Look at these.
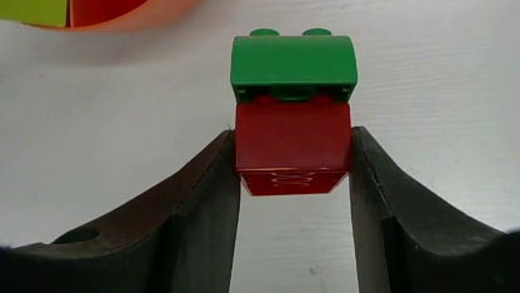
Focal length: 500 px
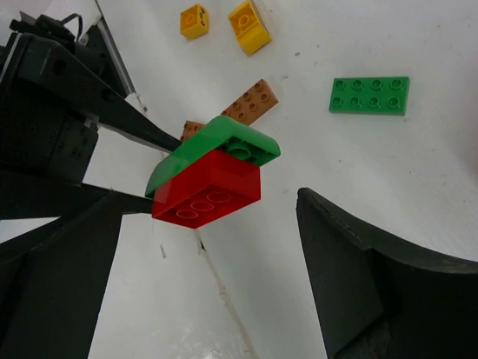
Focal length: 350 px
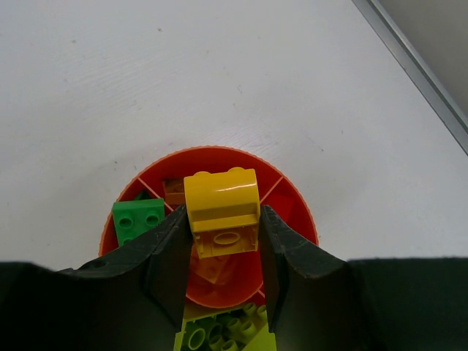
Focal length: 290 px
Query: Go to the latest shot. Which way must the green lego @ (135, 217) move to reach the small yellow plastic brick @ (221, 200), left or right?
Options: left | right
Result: right
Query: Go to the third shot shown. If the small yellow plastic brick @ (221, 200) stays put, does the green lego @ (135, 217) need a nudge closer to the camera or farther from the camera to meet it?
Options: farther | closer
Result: closer
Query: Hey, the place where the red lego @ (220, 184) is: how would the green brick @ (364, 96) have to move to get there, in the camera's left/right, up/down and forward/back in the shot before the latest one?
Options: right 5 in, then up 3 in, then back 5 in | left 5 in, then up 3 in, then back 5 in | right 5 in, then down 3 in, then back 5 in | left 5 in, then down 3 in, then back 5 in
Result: left 5 in, then down 3 in, then back 5 in
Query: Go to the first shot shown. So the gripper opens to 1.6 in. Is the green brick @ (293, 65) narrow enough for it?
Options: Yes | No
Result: Yes
